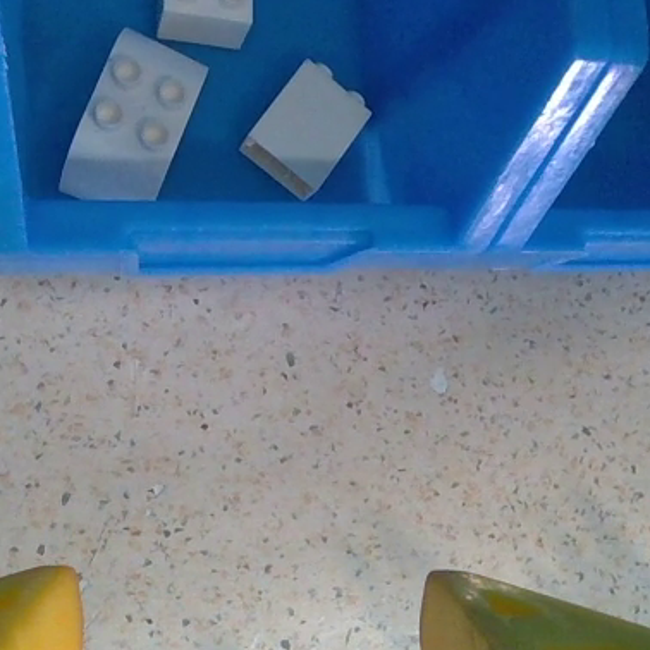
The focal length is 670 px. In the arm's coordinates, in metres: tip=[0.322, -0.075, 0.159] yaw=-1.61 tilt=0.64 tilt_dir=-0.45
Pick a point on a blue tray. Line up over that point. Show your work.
Blue tray: pixel (494, 59)
Where the gripper would land: (132, 500)
Error right in the picture ≈ 0.091 m
Error up in the picture ≈ 0.131 m
Picture right, in the arm's axes = (cos(yaw), sin(yaw)) = (cos(-1.61), sin(-1.61)) = (-0.039, -0.999)
Picture up, in the arm's axes = (-sin(yaw), cos(yaw)) = (0.999, -0.039)
Move = error right · picture right + error up · picture up = 0.091 · (-0.039, -0.999) + 0.131 · (0.999, -0.039) = (0.127, -0.096) m
New position = tip + move = (0.322, -0.075) + (0.127, -0.096) = (0.449, -0.171) m
Distance to move = √(0.127² + (-0.096)²) = 0.159 m
Lined up already (within 0.02 m)? 0.159 ≥ 0.02, so no
